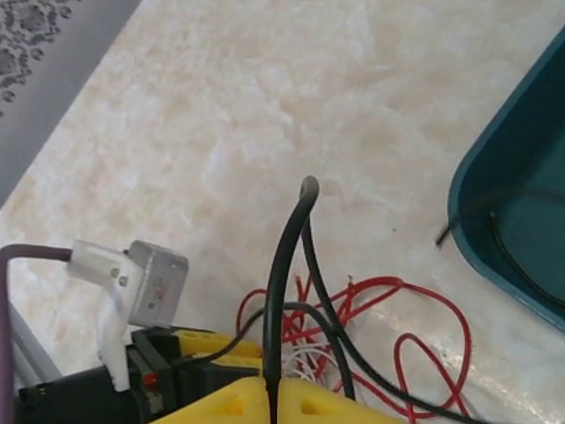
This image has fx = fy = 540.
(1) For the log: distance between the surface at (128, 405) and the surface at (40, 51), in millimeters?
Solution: Estimated: 502 mm.
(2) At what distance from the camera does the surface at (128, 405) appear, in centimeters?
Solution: I'd estimate 26.4 cm.
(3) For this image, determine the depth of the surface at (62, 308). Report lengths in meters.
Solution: Looks like 0.506 m.
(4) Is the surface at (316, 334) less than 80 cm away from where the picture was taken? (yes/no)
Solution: yes
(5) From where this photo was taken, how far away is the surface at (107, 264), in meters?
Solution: 0.288 m, roughly.
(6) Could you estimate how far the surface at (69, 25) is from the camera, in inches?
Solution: Estimated at 24.9 in.
